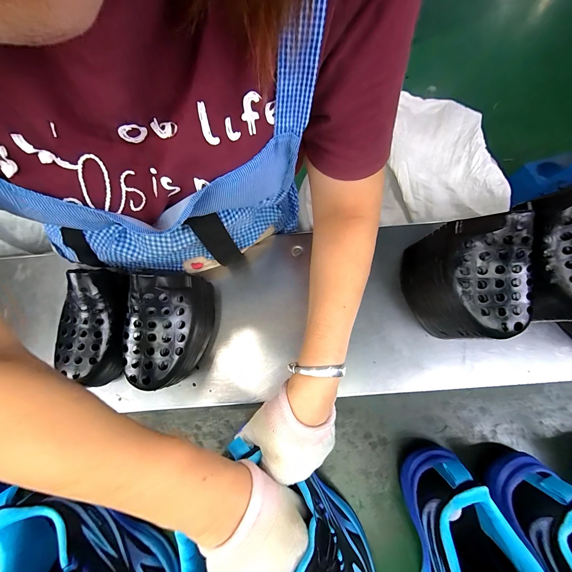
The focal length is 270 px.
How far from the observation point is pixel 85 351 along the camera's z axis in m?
0.31

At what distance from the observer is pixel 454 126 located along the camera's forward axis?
649mm

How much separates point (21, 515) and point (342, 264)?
1.319ft

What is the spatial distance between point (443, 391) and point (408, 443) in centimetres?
8.4

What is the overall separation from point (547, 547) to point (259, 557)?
27.9 centimetres

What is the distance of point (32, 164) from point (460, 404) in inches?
19.09

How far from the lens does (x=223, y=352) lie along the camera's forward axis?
36.4 centimetres

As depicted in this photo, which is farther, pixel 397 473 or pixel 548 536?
pixel 397 473

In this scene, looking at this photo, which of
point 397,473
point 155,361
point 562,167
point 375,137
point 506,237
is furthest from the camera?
point 562,167

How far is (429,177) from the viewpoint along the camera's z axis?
0.63m

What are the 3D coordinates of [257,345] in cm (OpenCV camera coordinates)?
(-4.0, 8.2, 36.6)

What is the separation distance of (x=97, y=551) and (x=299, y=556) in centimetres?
21.7

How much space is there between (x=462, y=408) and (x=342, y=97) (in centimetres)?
38.9

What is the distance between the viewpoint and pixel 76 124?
160 mm

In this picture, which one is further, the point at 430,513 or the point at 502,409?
the point at 502,409

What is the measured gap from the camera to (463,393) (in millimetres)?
354

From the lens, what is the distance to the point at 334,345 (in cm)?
25.2

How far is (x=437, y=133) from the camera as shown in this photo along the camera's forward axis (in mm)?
657

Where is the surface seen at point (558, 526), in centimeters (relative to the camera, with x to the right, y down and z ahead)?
(25.1, 22.1, 24.5)

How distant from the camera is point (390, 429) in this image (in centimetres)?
36.0

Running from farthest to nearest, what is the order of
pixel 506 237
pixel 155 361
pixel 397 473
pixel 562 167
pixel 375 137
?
pixel 562 167, pixel 397 473, pixel 155 361, pixel 506 237, pixel 375 137

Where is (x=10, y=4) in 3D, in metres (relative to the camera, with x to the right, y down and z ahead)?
(-0.063, -0.065, 0.061)
